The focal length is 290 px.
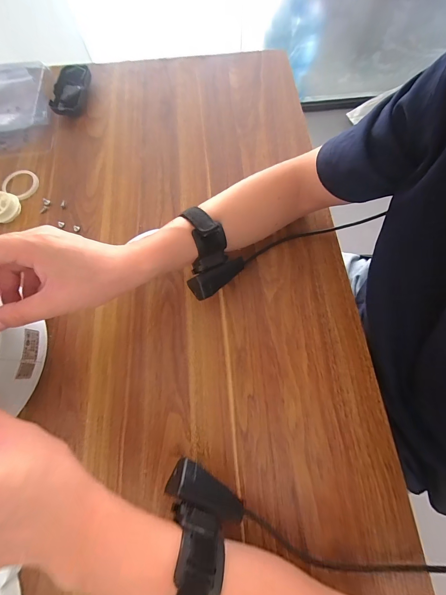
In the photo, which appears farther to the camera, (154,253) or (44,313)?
(154,253)

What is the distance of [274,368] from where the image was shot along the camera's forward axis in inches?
14.59

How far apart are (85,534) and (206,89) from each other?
605 millimetres

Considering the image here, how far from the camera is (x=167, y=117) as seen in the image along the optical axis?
0.47 m

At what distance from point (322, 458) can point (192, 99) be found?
1.905ft

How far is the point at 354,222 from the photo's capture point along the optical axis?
1.301 feet

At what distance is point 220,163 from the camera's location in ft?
1.46

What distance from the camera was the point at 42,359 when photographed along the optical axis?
1.115ft

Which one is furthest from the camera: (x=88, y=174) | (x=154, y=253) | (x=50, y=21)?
(x=50, y=21)

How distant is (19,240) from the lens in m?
0.23

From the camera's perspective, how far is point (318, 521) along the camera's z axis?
334 millimetres

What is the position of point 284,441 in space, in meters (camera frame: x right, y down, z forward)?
(0.069, 0.156, 0.352)

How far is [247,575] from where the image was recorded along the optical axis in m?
0.26

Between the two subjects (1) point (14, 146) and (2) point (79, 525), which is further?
(1) point (14, 146)

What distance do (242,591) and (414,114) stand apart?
0.39 m

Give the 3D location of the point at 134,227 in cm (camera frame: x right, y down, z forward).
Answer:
(-13.3, -10.7, 42.0)

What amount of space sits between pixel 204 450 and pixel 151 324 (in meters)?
0.15

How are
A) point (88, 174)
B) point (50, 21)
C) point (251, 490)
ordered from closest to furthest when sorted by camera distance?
point (251, 490) → point (88, 174) → point (50, 21)

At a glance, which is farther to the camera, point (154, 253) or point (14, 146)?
point (14, 146)

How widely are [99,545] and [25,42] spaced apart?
1223mm

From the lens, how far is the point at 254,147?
1.462ft

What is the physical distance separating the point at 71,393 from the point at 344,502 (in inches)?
12.84

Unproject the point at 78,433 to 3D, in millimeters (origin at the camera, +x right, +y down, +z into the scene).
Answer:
(-164, 150, 357)
